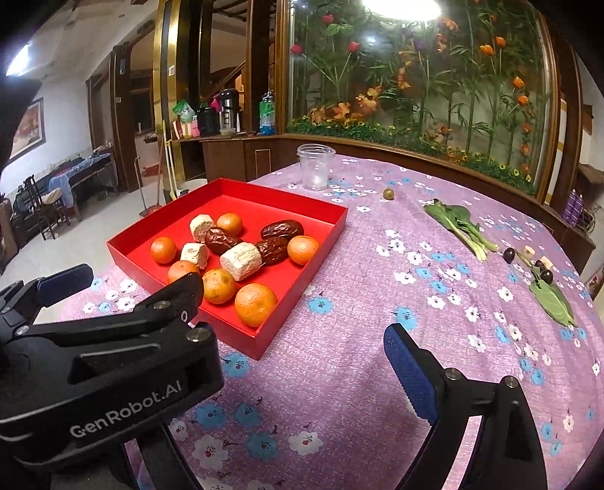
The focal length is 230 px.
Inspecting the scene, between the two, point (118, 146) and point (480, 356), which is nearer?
point (480, 356)

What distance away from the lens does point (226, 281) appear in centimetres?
19.7

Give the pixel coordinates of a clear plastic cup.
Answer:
[315,166]

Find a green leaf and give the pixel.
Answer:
(553,303)

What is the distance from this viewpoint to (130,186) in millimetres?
2789

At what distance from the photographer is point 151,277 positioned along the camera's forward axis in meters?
0.182

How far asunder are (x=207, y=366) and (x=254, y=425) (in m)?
0.098

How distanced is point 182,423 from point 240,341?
0.255 ft

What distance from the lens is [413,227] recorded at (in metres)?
0.342

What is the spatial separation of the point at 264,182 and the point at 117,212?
9.390 feet

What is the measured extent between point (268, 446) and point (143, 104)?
5.359 m

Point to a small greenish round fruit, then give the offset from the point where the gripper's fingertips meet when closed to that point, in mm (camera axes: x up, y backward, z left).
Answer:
(388, 193), offset (172, -304, -181)

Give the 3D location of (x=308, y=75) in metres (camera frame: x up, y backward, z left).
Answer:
(1.199, -1.151, -0.067)

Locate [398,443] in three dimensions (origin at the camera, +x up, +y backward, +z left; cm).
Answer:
(-12.3, -10.8, -6.7)

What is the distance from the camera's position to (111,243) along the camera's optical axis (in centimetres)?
22.1

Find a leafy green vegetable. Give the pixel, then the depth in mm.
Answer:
(459, 224), 356 mm

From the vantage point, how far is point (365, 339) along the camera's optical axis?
0.182m

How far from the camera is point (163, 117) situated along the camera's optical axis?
1595 millimetres

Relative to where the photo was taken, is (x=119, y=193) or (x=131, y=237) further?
(x=119, y=193)

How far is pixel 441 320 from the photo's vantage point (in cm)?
19.5
